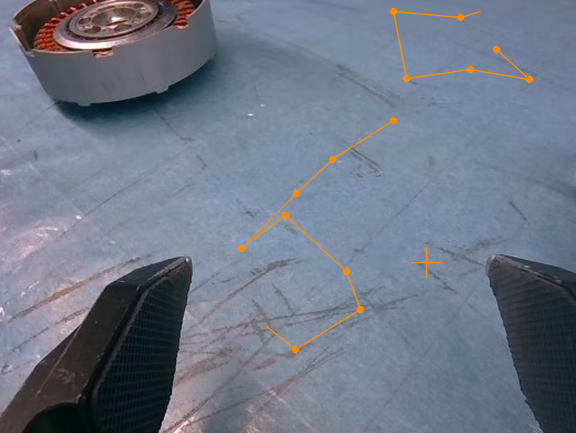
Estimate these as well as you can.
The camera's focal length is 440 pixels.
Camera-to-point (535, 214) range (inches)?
6.0
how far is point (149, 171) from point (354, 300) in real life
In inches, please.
3.9
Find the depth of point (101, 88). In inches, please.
7.7
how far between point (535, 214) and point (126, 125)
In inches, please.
6.8
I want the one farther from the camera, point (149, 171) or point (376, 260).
point (149, 171)
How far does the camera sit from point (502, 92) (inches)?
8.0
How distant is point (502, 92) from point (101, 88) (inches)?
7.2
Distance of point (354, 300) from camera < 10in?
Yes
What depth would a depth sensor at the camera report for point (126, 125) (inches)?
8.0
